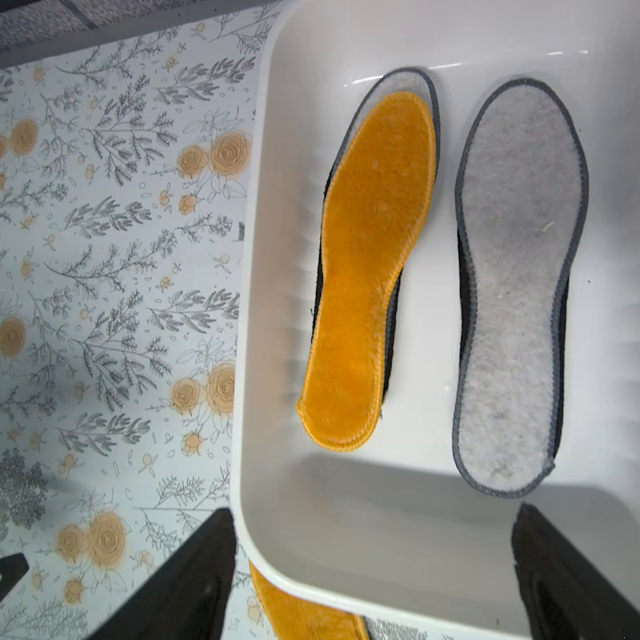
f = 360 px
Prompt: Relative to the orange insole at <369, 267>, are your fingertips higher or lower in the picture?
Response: Lower.

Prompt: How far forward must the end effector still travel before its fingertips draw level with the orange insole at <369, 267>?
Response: Around 0.170 m.

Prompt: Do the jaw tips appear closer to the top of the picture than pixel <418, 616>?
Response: Yes.

